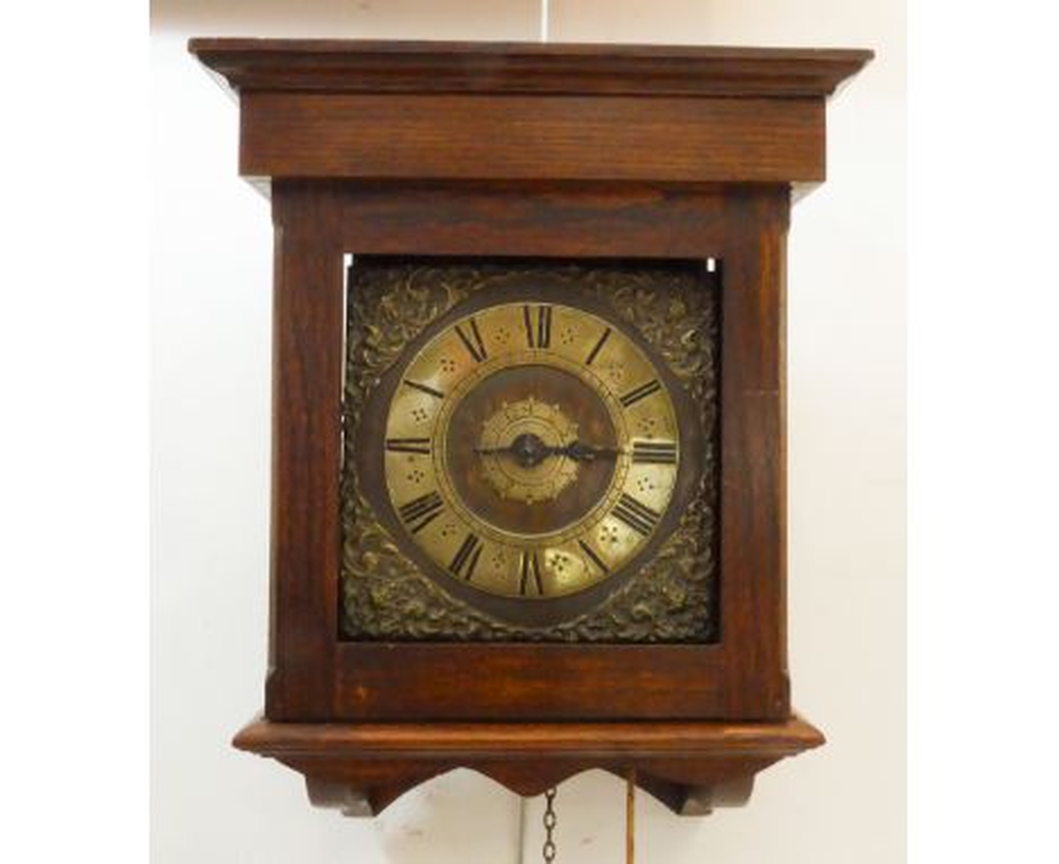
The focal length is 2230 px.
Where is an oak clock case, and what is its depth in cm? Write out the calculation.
Location: (503, 412)
Opposite edges: (530, 46), (530, 792)
Span in the image = 792 - 46 = 746 px
Real span ≈ 45.5 cm
Distance = focal length * real span / span in the image = 2230 * 45.5 / 746 = 136.0 cm
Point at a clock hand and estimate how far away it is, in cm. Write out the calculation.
Location: (544, 451)
Opposite edges: (476, 448), (621, 451)
Span in the image = sqrt((621 - 476)^2 + (451 - 448)^2) = 145 px
Real span ≈ 8.9 cm
Distance = focal length * real span / span in the image = 2230 * 8.9 / 145 = 136.9 cm
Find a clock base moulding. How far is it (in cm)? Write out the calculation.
Location: (532, 758)
Opposite edges: (243, 749), (822, 740)
Span in the image = sqrt((822 - 243)^2 + (749 - 740)^2) = 579 px
Real span ≈ 34.9 cm
Distance = focal length * real span / span in the image = 2230 * 34.9 / 579 = 134.4 cm
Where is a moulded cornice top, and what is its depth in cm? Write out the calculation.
Location: (528, 66)
Opposite edges: (188, 46), (854, 73)
Span in the image = sqrt((854 - 188)^2 + (73 - 46)^2) = 667 px
Real span ≈ 39.9 cm
Distance = focal length * real span / span in the image = 2230 * 39.9 / 667 = 133.4 cm
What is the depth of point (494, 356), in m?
1.378
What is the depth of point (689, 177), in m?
1.351
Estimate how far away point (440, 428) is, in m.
1.371
